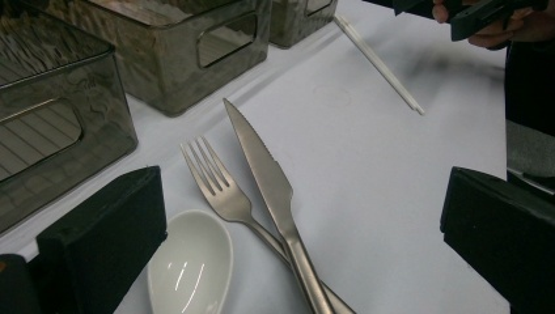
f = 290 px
Where in the image do you see the white spoon, and how far from the camera (in mm)?
Answer:
(190, 266), 158 mm
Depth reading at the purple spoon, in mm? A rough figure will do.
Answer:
I'd need a view that shows the purple spoon, and this one doesn't.
